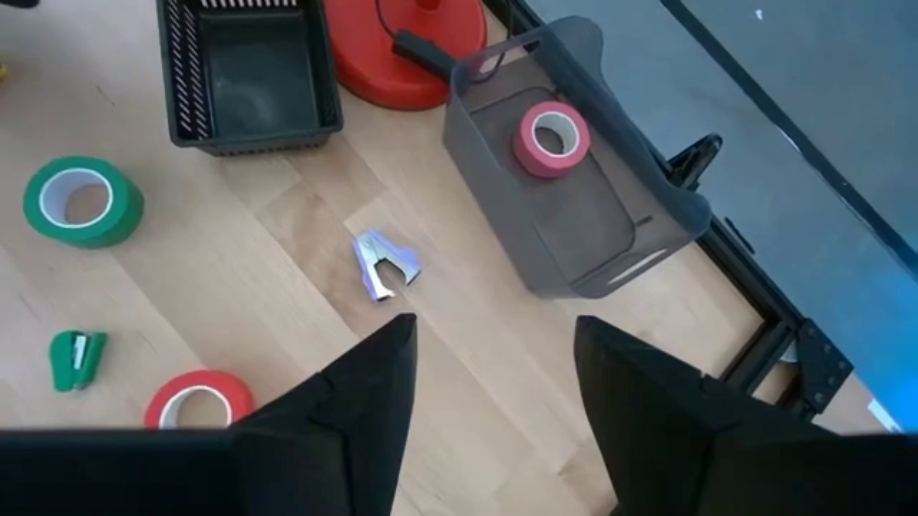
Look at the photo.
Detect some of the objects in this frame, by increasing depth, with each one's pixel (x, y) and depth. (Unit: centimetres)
- red tape roll: [162, 412]; 29.7 cm
- green tape roll: [46, 195]; 31.0 cm
- purple staple remover: [370, 248]; 35.9 cm
- red round base: [366, 63]; 37.6 cm
- black plastic basket: [241, 76]; 38.0 cm
- red tape roll: [561, 118]; 40.3 cm
- gray plastic bin: [587, 232]; 41.5 cm

